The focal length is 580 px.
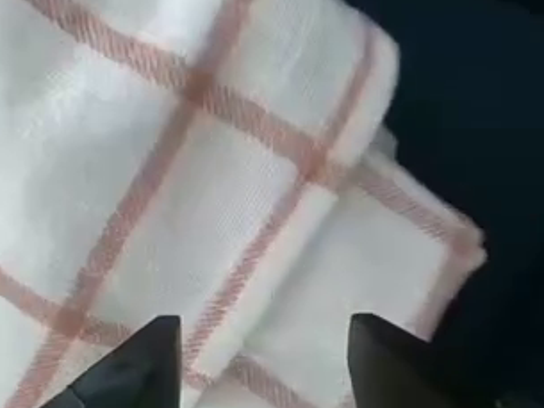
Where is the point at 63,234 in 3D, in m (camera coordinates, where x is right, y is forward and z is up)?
(-0.056, 0.149, -0.008)

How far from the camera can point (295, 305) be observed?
175 millimetres

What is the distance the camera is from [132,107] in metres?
0.148

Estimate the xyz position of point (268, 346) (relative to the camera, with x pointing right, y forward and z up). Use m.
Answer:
(-0.001, 0.174, -0.044)

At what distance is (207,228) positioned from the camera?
6.12 inches

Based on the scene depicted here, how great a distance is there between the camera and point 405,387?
83 millimetres

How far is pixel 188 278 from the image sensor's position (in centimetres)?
15.6

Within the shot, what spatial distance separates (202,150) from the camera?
153 millimetres

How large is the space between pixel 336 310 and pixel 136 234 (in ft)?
0.218

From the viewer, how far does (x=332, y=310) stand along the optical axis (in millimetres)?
178

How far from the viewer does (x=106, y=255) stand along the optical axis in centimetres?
15.1

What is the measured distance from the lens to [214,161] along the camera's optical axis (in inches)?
6.04

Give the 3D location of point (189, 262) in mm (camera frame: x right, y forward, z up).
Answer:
(-23, 156, -16)

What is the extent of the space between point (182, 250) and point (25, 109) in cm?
5.7
